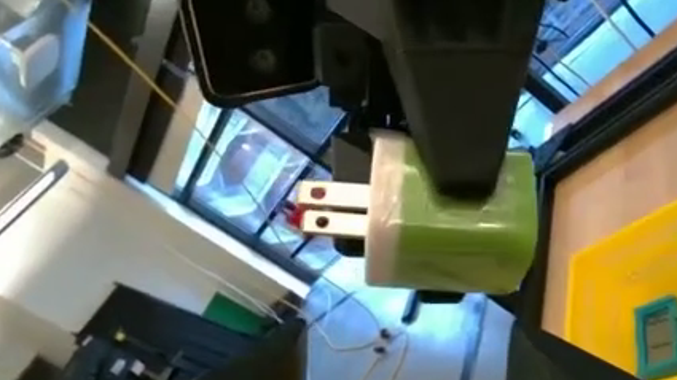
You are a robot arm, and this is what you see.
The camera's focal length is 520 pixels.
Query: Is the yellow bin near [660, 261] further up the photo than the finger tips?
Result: yes
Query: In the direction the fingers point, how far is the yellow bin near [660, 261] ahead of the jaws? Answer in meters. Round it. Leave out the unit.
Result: 0.30
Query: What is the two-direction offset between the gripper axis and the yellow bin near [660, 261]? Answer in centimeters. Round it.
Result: right 24 and down 9
